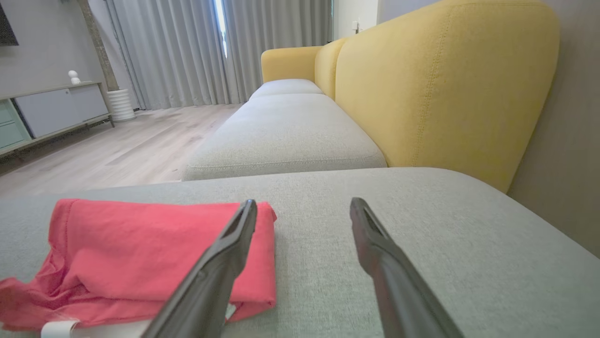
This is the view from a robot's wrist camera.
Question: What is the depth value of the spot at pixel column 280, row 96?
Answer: 1.38 m

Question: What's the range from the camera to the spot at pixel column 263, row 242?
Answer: 0.21 m

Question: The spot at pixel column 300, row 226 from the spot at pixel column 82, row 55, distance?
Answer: 3.67 m

